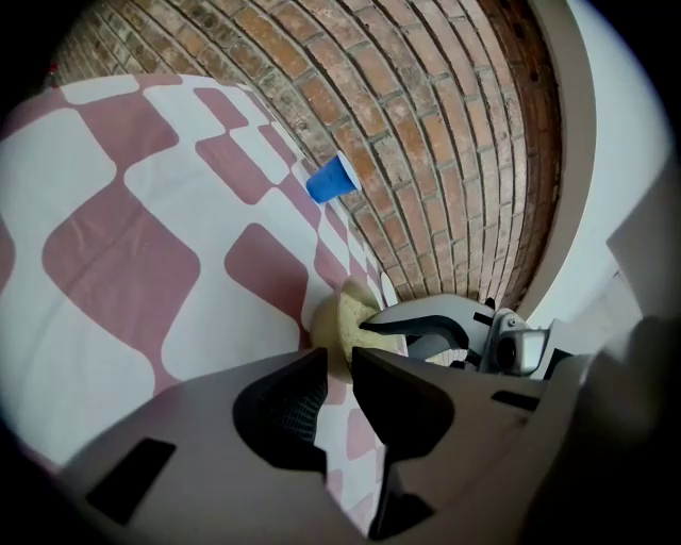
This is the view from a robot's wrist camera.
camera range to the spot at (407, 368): 64 millimeters.
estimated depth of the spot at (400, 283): 625 millimeters.
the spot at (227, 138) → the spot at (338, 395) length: 315 millimeters.
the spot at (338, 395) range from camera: 153 millimeters.
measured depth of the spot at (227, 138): 129 millimeters.
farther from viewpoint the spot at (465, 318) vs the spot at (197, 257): The spot at (465, 318).
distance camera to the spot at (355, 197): 387 millimeters.
